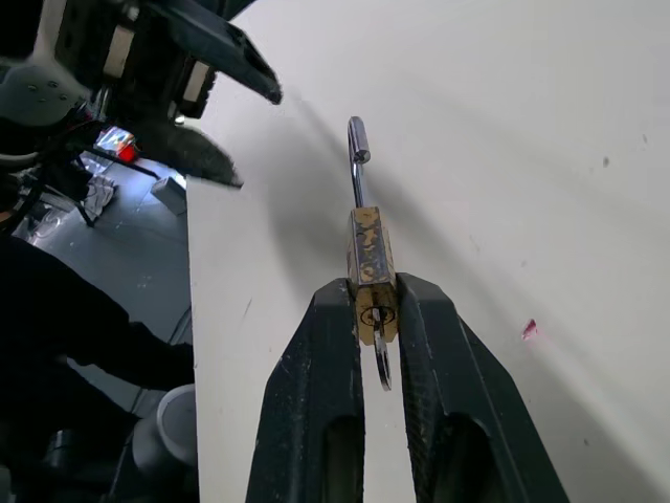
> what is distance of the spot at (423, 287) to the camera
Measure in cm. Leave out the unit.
8.8
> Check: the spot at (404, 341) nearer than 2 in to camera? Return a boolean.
false
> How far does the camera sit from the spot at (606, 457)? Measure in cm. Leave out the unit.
11.9
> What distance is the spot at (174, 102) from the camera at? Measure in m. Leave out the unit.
0.181
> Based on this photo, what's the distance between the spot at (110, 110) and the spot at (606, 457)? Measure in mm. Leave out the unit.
215
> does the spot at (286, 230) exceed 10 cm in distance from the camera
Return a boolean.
true
